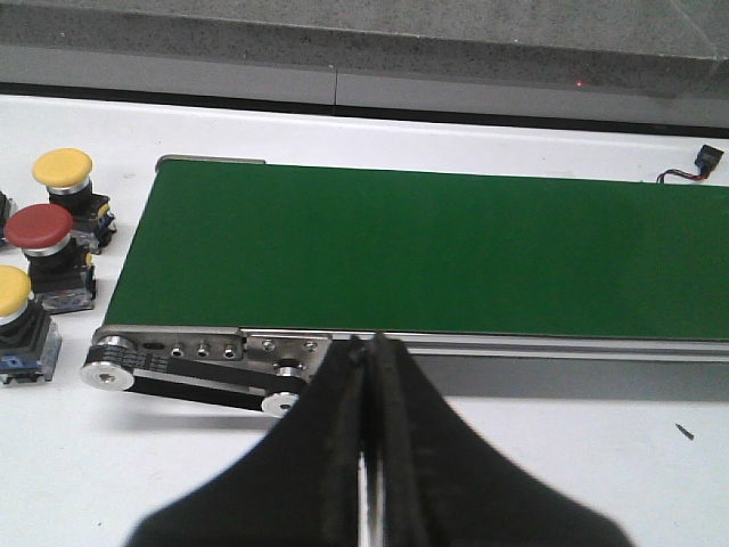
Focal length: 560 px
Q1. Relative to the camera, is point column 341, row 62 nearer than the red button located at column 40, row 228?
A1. no

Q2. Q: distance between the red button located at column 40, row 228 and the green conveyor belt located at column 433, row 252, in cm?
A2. 24.9 cm

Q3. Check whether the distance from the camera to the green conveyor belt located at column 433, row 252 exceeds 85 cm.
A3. no

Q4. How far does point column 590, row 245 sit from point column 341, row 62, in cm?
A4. 29.9 cm

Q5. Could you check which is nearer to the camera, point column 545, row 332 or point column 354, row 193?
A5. point column 545, row 332

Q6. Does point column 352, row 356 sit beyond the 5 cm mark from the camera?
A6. yes

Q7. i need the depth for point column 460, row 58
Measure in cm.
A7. 54.6 cm

